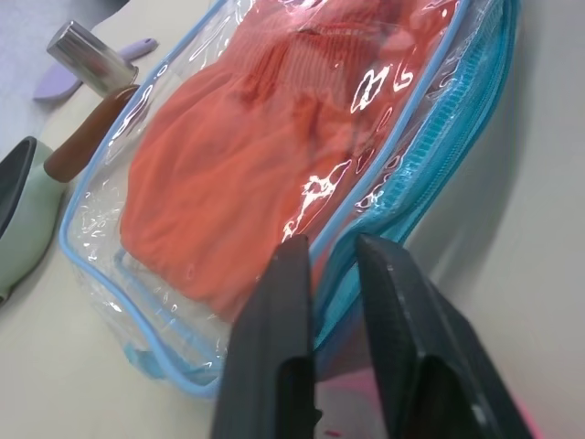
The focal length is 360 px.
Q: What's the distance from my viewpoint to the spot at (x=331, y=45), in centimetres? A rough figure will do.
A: About 16 centimetres.
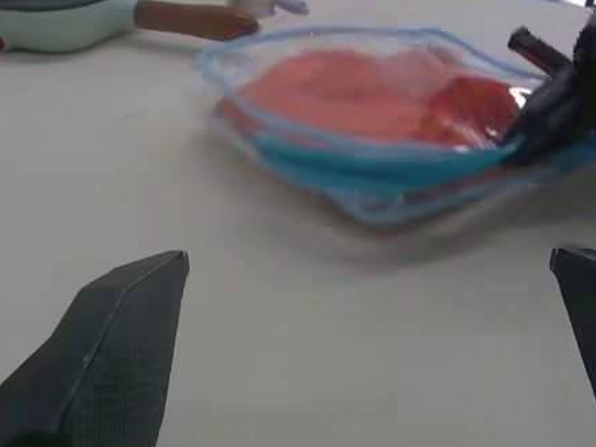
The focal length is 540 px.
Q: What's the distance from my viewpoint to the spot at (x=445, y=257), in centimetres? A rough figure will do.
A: About 26 centimetres.
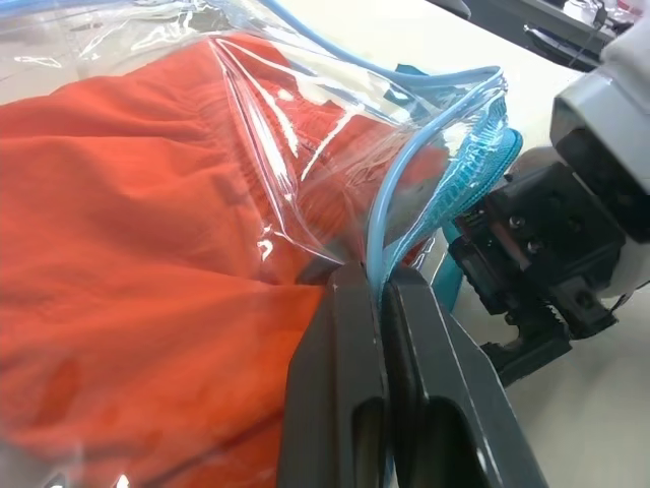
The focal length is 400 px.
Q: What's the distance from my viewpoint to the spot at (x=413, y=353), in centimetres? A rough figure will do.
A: About 6 centimetres.
